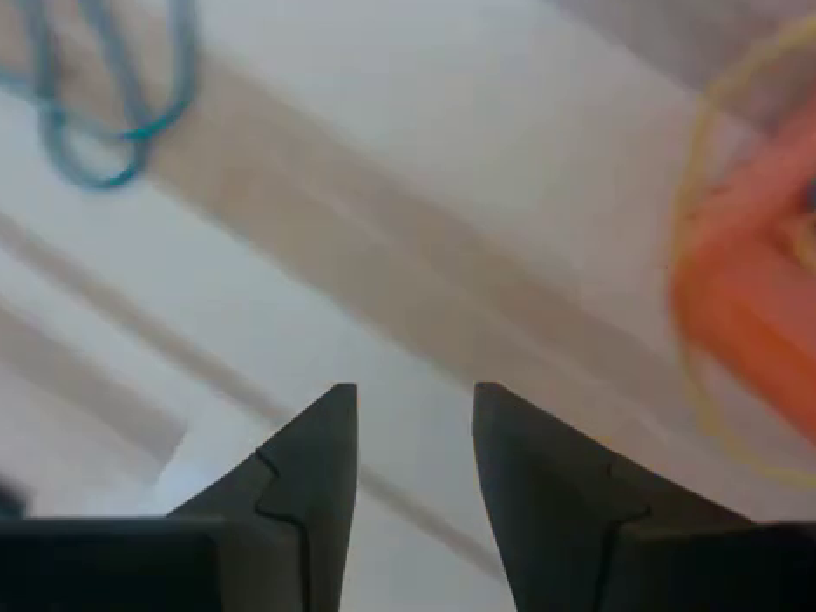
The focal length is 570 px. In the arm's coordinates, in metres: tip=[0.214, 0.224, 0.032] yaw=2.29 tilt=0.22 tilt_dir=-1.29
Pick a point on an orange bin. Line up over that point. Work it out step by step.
Orange bin: pixel (797, 326)
Where the gripper would land: (437, 332)
Offset right in the image ~ 0.085 m
Offset up in the image ~ 0.008 m
Image right, in the arm's axes = (cos(yaw), sin(yaw)) = (cos(2.29), sin(2.29)) = (-0.659, 0.752)
Image up, in the arm's axes = (-sin(yaw), cos(yaw)) = (-0.752, -0.659)
Move = offset right * image right + offset up * image up = 0.085 * (-0.659, 0.752) + 0.008 * (-0.752, -0.659) = (-0.062, 0.059) m
Target = tip + move = (0.214, 0.224) + (-0.062, 0.059) = (0.152, 0.283) m
Length of the move = sqrt((-0.062)**2 + 0.059**2) = 0.086 m
Lined up already (within 0.02 m)? 0.086 >= 0.02, so no
